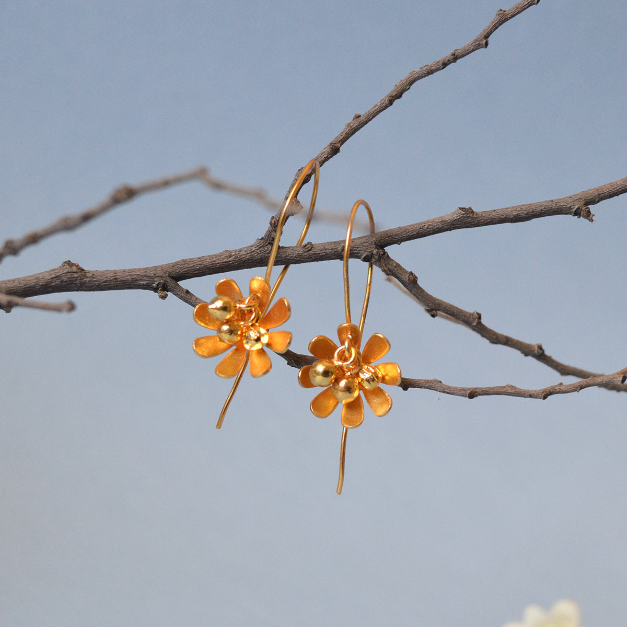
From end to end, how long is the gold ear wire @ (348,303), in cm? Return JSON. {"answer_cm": 4.5}
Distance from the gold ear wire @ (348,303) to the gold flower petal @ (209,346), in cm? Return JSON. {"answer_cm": 2.1}
